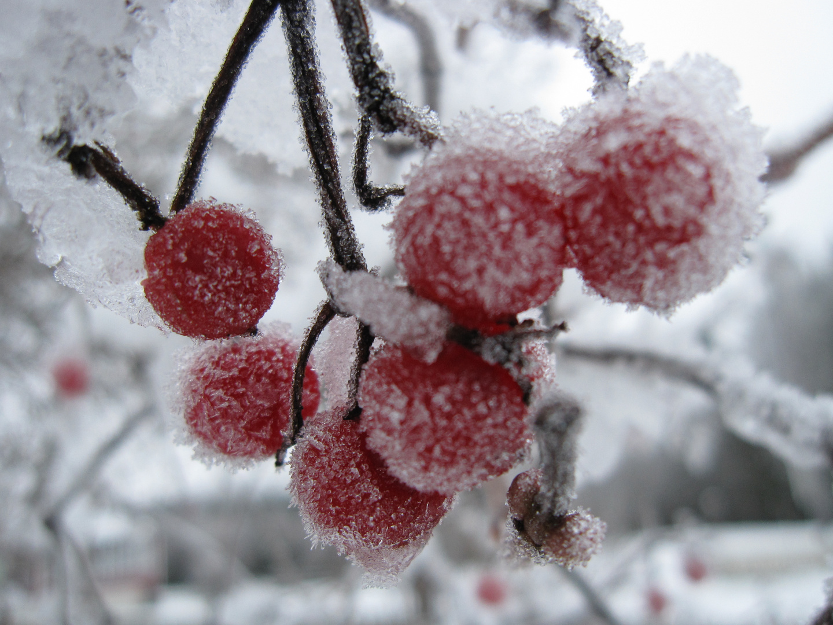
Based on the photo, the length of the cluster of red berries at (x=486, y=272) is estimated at 0.03m.
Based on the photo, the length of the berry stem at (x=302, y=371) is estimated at 0.01m.
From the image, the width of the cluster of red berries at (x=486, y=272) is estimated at 0.02m.
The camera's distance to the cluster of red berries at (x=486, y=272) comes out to 0.03m.
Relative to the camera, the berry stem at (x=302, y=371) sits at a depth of 0.04m.
